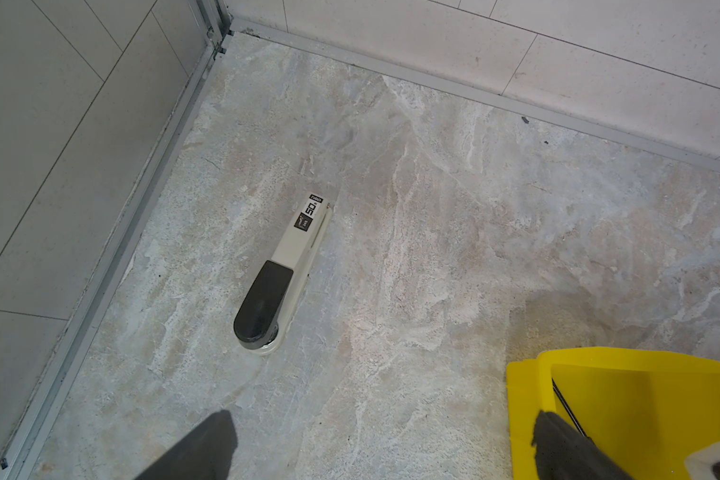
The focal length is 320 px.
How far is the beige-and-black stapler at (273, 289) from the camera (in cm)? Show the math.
Real span ≈ 13.9 cm
Edge pixels: (250, 349), (312, 193)
Span in the image = √((312 − 250)² + (349 − 193)²) = 168 px
Depth = focal length × real span / span in the image = 320 × 13.9 / 168 = 26.5 cm
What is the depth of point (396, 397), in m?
0.30
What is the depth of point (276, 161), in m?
0.35
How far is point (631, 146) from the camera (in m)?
0.43
